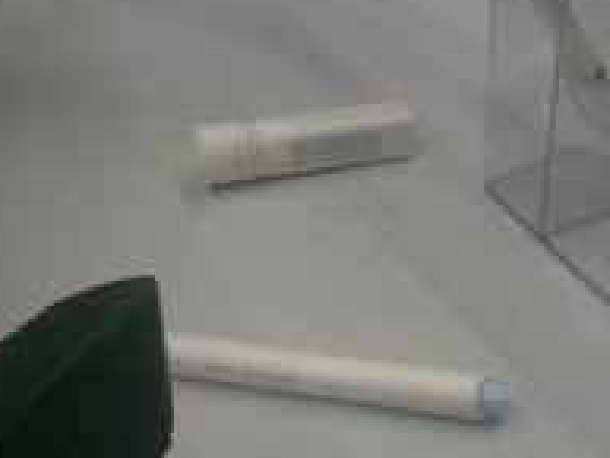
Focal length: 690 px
> Which lies at a shorter distance from the camera: point [191, 260] or the pen seen at [336, 380]?
the pen seen at [336, 380]
> What's the camera depth reading for the pale slim stick seen at [573, 33], in m?
0.188 m
> From this vantage point, how far off is point [605, 333], in m?
0.205 m
> Does point [513, 146] lie farther from the camera than point [279, 371]? Yes or no?
yes
> Is it more than 0.08 m from the camera to point [605, 352]? Yes or no?
yes
> Depth reading at point [184, 440], in m?
0.196 m
> Now find how far point [184, 440] is from the pale slim stick seen at [573, 33]. Use m.
0.158 m
